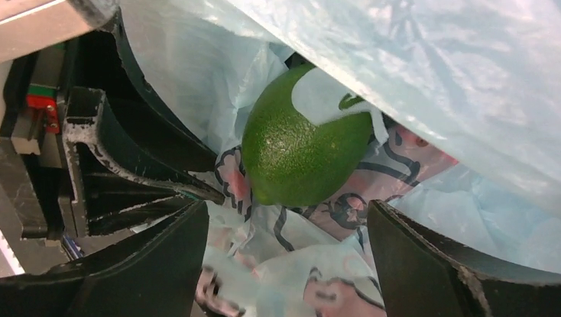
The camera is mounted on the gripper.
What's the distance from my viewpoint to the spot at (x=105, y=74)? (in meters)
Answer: It's roughly 0.156 metres from the lens.
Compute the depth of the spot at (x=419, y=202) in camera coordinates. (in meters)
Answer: 0.187 metres.
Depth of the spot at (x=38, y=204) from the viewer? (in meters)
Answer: 0.140 metres.
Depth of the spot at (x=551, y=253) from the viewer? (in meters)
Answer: The camera is 0.163 metres from the spot at (x=551, y=253).
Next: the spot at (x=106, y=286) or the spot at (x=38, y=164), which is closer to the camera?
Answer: That's the spot at (x=106, y=286).
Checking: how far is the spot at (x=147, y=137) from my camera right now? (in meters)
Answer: Around 0.191 metres.
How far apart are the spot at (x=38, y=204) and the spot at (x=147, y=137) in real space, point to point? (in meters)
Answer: Somewhere around 0.065 metres.
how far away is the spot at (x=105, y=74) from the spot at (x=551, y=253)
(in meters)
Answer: Best guess: 0.238 metres.
